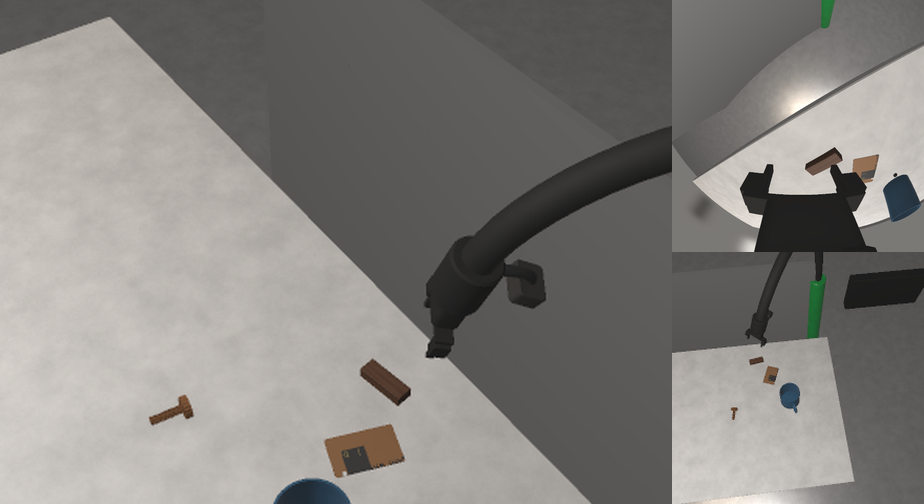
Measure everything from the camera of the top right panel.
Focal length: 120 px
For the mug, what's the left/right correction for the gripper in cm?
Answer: right by 22.6cm
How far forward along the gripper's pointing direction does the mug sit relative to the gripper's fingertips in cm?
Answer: 0.9cm
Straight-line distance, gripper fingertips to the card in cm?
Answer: 15.7cm
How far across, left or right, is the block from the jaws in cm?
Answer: right by 4.1cm
